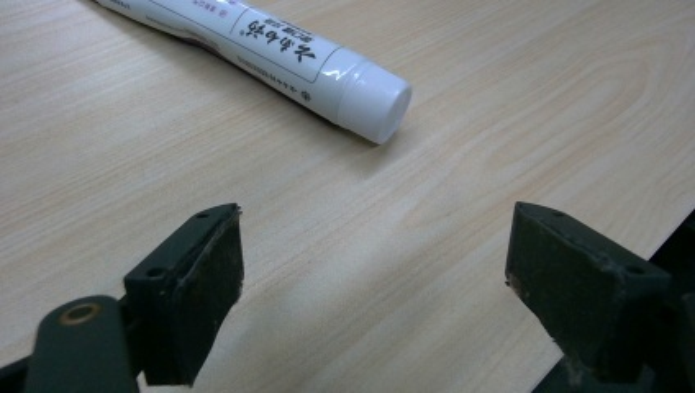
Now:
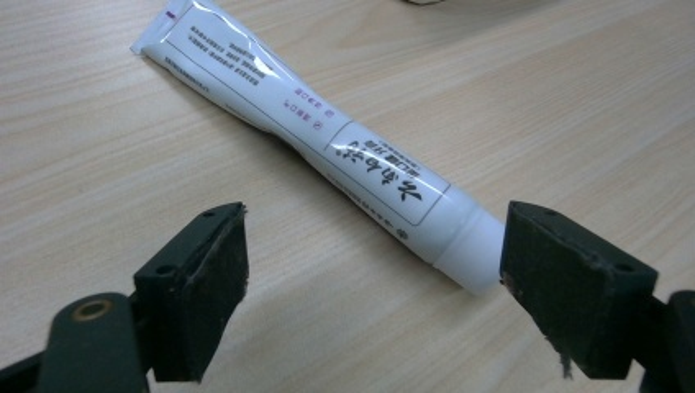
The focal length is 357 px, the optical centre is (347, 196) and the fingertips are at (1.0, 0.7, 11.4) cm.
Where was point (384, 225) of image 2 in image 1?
[290, 94]
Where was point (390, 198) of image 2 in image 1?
[289, 63]
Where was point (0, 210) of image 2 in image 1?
out of view
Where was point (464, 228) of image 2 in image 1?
[354, 77]
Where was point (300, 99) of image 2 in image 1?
out of view
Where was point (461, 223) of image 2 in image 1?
[351, 73]
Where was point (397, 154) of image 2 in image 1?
[293, 27]
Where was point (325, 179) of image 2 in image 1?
[239, 68]
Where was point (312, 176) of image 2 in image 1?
[232, 72]
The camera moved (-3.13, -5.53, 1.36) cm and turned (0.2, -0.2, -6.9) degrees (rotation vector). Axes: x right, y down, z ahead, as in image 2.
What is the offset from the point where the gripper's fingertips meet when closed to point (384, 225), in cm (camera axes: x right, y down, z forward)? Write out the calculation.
In image 1: (290, 94)
Lens distortion: small
Corrected for the turn = (290, 94) rotated by (-0.2, 0.2, 6.9) degrees = (304, 89)
Shift in y = 89 - 225 = -136 px
Pixels from centre = 89 - 196 = -107 px
Depth = (focal length × move down - pixels from centre × move ahead) / shift = (357 × (-5.53) - (-107) × 1.36) / (-136) = (-1974.21 - (-145.52)) / (-136) = -1828.69 / (-136) = 13.4 cm
Right of the camera = (x - centre x) × depth / focal length = (384 - 347) × 13.4 / 357 = 1.4 cm
Down from the camera = (y - centre y) × depth / focal length = (225 - 196) × 13.4 / 357 = 1.1 cm
Offset = (right, down, depth) - fingertips = (1.4, 1.1, 13.4) - (1.0, 0.7, 11.4) = (0.4, 0.4, 2.0) cm
Between the fingers? no
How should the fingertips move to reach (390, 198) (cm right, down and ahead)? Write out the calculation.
In image 1: (289, 63)
Lens distortion: small
Corrected for the turn = (289, 63) rotated by (-0.2, 0.2, 6.9) degrees = (307, 59)
Shift in y = 59 - 198 = -139 px
Pixels from centre = 59 - 196 = -137 px
Depth = (focal length × move down - pixels from centre × move ahead) / shift = (357 × (-5.53) - (-137) × 1.36) / (-139) = (-1974.21 - (-186.32)) / (-139) = -1787.89 / (-139) = 12.9 cm
Right of the camera = (x - centre x) × depth / focal length = (390 - 347) × 12.9 / 357 = 1.6 cm
Down from the camera = (y - centre y) × depth / focal length = (198 - 196) × 12.9 / 357 = 0.1 cm
Offset = (right, down, depth) - fingertips = (1.6, 0.1, 12.9) - (1.0, 0.7, 11.4) = (0.6, -0.6, 1.5) cm
Between the fingers? no
